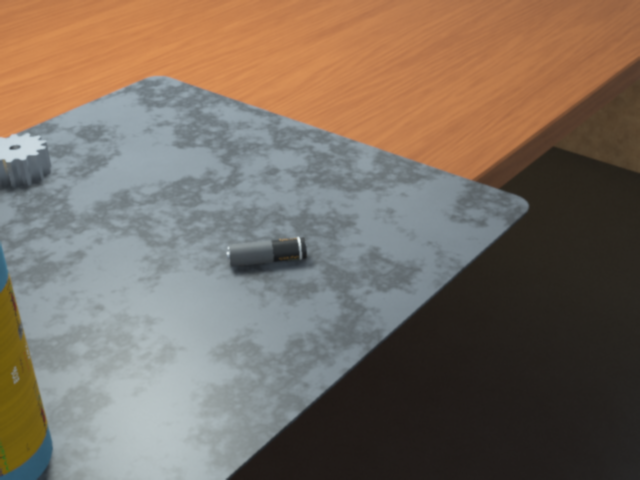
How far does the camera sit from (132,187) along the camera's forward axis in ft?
2.172

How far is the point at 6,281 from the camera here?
0.382 metres

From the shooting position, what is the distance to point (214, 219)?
2.042 feet

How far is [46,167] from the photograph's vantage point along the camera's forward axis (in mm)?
678

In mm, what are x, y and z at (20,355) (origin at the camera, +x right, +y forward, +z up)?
(-135, 398, -52)

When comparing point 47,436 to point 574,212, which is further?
point 574,212

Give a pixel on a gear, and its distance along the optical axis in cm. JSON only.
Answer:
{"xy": [23, 160], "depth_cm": 65.5}

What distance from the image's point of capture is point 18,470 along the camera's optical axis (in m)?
0.415

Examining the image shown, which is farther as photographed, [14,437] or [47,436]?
[47,436]

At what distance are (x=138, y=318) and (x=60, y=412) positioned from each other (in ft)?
0.273

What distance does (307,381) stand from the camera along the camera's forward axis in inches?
18.98

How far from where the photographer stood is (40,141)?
679 millimetres

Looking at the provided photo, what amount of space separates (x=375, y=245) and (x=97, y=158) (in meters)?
0.250

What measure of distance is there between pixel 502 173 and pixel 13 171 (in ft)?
1.235

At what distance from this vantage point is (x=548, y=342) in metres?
1.441

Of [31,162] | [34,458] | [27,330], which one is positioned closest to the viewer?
[34,458]

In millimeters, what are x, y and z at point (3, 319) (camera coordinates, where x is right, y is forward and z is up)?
(-136, 380, -34)
